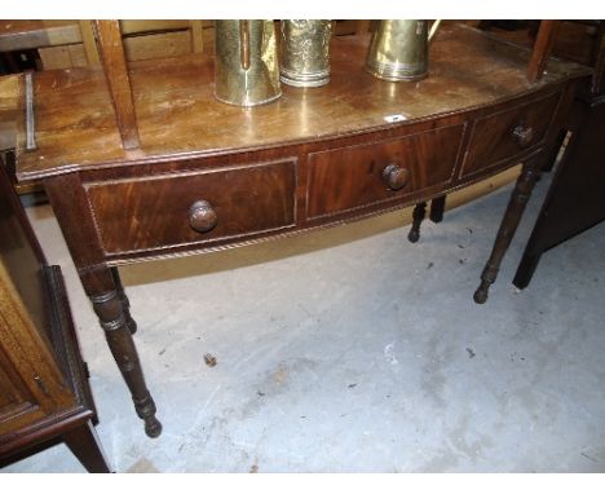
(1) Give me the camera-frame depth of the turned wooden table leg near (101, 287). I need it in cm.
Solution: 145 cm.
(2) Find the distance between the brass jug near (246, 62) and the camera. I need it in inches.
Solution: Looks like 55 in.
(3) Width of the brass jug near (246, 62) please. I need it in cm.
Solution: 14 cm wide.
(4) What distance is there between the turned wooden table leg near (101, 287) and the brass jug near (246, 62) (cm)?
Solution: Estimated: 59 cm.
